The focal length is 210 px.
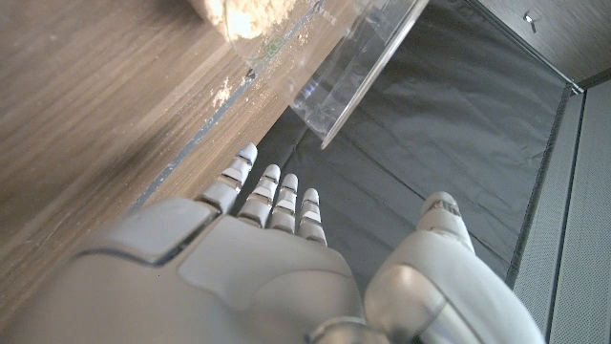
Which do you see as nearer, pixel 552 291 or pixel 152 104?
pixel 152 104

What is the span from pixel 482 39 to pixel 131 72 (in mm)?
1133

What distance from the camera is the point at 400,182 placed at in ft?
2.076

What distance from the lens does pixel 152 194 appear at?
9.36 inches

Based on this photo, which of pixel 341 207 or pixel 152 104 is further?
pixel 341 207

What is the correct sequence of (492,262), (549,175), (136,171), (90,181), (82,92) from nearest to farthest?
(82,92)
(90,181)
(136,171)
(492,262)
(549,175)

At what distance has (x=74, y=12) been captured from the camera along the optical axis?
0.093 meters

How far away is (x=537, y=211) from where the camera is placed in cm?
72.9

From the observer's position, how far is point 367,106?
651 mm

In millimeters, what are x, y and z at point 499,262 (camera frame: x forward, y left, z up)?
(664, -597, -239)

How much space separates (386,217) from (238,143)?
17.23 inches

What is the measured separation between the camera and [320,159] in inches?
22.98

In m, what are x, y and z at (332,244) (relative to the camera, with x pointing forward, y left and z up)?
(0.554, -0.062, -0.156)

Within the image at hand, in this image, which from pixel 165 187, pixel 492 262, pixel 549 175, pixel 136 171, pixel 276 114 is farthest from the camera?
pixel 549 175

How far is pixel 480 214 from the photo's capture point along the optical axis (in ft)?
2.230

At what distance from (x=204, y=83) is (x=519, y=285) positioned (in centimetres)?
96.6

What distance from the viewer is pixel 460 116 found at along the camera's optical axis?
2.384 ft

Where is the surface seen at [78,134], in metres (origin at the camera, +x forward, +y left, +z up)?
(0.125, 0.136, 0.025)

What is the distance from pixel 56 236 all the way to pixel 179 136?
0.112m

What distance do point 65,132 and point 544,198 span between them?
1153 mm

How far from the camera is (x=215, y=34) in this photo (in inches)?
6.99

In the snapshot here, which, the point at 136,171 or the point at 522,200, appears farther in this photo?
the point at 522,200

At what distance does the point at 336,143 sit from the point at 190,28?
0.481 m
